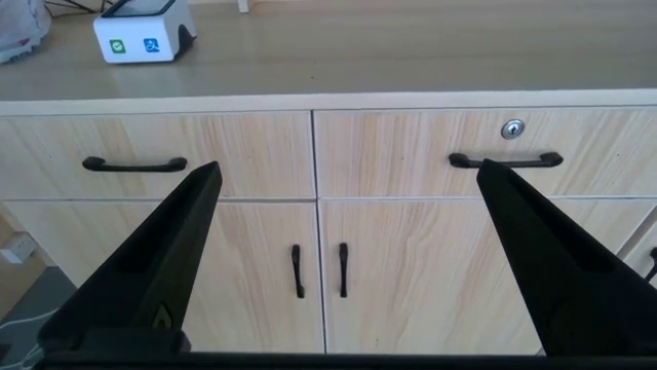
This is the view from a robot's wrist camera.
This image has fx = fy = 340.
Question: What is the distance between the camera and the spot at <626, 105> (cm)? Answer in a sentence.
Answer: In this image, the depth of the spot at <626, 105> is roughly 31.0 centimeters.

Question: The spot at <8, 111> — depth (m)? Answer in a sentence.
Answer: From the lens, the spot at <8, 111> is about 0.349 meters away.

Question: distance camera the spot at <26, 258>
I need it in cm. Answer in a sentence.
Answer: Seen from the camera, the spot at <26, 258> lies at a depth of 116.0 centimeters.

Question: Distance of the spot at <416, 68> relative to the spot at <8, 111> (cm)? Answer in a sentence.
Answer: The straight-line distance between the spot at <8, 111> and the spot at <416, 68> is 43.3 centimeters.

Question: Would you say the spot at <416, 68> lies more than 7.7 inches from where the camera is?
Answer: yes

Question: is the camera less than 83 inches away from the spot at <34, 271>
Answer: yes

